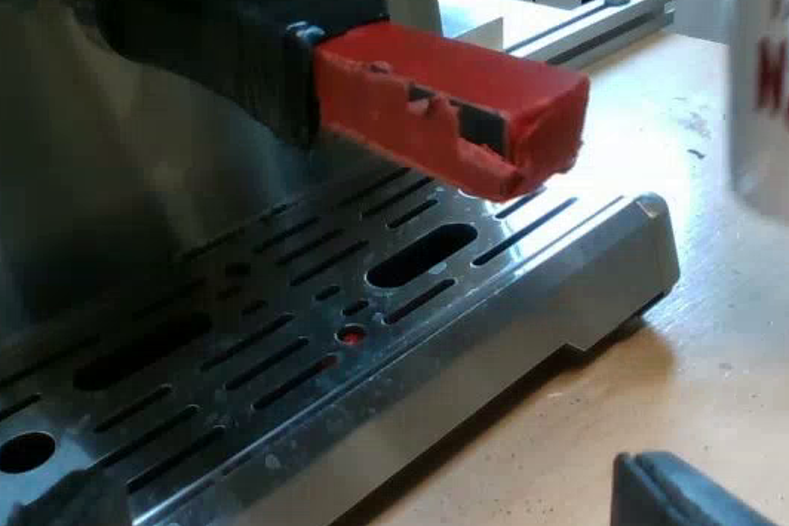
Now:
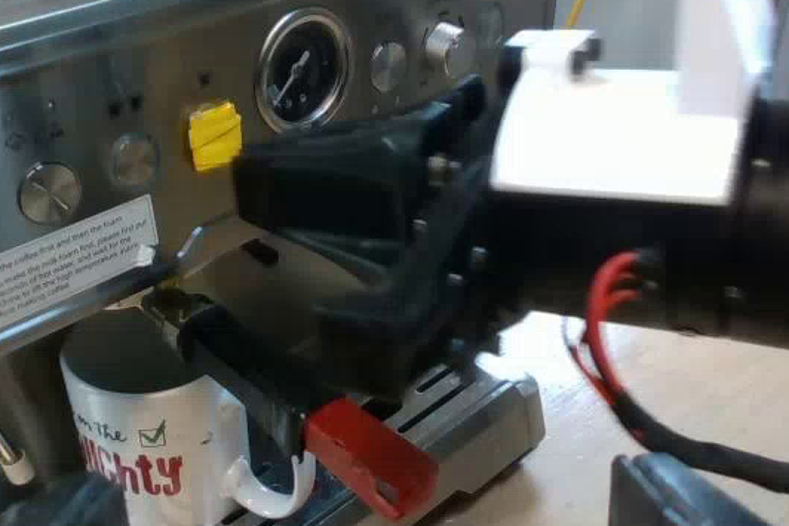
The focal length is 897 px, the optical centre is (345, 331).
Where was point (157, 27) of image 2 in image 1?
out of view
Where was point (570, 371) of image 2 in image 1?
[696, 214]
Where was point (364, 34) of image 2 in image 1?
out of view
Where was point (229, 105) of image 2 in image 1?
out of view
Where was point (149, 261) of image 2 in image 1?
out of view
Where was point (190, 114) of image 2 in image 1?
out of view
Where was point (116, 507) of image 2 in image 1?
on the gripper
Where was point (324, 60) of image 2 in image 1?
out of view
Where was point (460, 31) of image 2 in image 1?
out of view
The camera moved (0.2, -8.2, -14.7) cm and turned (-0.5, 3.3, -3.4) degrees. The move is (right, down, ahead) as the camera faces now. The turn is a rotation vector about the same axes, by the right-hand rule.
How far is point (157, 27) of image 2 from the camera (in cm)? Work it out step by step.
Same point in image 1: out of view, so can't triangulate
Estimated depth ~ 27.4 cm
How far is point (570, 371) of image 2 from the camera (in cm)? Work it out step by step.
Same point in image 1: (696, 214)
Lens distortion: small
Corrected for the turn = (696, 214) rotated by (0.5, -3.3, 3.4) degrees = (644, 228)
Parallax in y = 228 - 371 = -143 px
Pixels from centre = 228 - 331 = -103 px
Depth = (focal length * move down - pixels from centre * move ahead) / parallax = (897 * (-8.2) - (-103) * (-14.7)) / (-143) = (-7355.4 - 1514.1) / (-143) = -8869.5 / (-143) = 62.0 cm
